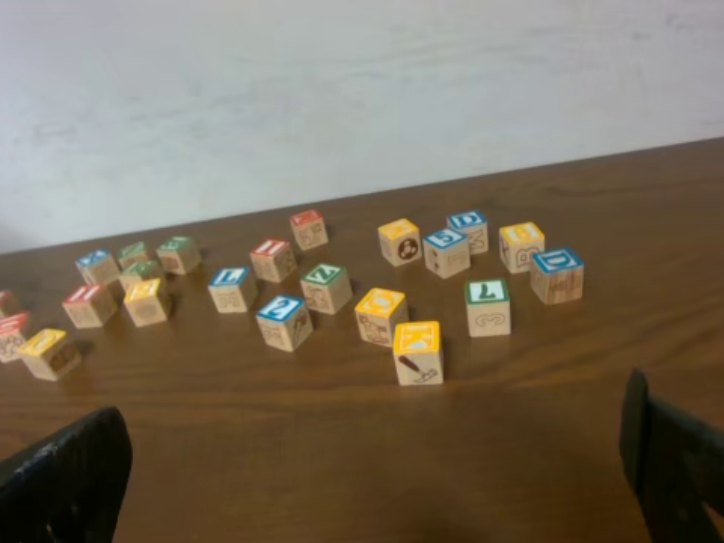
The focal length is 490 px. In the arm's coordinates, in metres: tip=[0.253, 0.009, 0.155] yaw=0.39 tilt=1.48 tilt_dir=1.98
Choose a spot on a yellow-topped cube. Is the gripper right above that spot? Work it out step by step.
Yellow-topped cube: pixel (382, 308)
Spot straight below the gripper: below the picture
Gap right in the picture ≈ -0.015 m
Gap up in the picture ≈ 0.235 m
Picture right, in the arm's axes = (cos(yaw), sin(yaw)) = (cos(0.39), sin(0.39)) = (0.925, 0.380)
Picture up, in the arm's axes = (-sin(yaw), cos(yaw)) = (-0.380, 0.925)
Move = gap right × picture right + gap up × picture up = -0.015 × (0.925, 0.380) + 0.235 × (-0.380, 0.925) = (-0.103, 0.212) m
New position = tip + move = (0.253, 0.009) + (-0.103, 0.212) = (0.150, 0.221) m
Length of the move = √((-0.103)² + 0.212²) = 0.236 m
Lined up (within 0.02 m)? 0.236 ≥ 0.02, so no
